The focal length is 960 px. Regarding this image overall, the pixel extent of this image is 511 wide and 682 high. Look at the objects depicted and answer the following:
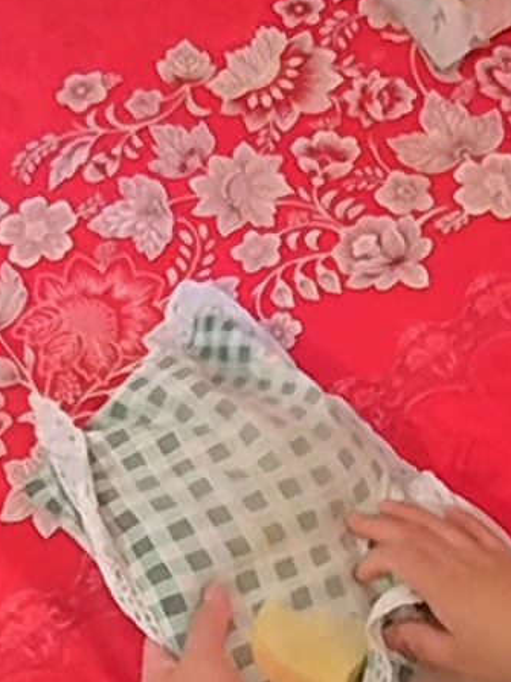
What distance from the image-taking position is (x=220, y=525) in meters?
0.59

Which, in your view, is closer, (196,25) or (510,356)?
(510,356)

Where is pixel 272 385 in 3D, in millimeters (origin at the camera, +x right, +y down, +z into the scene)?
(13, 33, 696)

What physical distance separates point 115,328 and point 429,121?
33.8 centimetres

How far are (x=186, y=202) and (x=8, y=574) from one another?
13.80 inches

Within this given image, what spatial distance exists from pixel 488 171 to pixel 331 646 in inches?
17.60

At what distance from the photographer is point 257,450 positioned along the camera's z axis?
2.058ft

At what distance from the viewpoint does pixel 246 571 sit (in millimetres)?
578

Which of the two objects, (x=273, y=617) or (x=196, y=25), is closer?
(x=273, y=617)

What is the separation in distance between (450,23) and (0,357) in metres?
0.50

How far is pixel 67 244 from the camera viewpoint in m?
0.86

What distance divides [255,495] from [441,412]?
0.628ft

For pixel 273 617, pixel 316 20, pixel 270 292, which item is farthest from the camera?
pixel 316 20

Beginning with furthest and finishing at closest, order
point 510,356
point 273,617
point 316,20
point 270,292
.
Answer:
point 316,20
point 270,292
point 510,356
point 273,617

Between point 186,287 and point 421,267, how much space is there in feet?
0.65

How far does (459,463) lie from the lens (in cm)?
69.5

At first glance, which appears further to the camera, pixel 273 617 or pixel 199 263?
pixel 199 263

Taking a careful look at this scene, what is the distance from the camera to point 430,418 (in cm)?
72.2

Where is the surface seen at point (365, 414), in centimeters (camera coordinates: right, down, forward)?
(8.6, 5.7, 73.5)

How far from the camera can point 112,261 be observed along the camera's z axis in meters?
0.84

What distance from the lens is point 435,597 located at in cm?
55.4

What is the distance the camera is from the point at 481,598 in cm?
54.1

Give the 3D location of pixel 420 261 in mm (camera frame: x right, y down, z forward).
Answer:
(139, -66, 793)
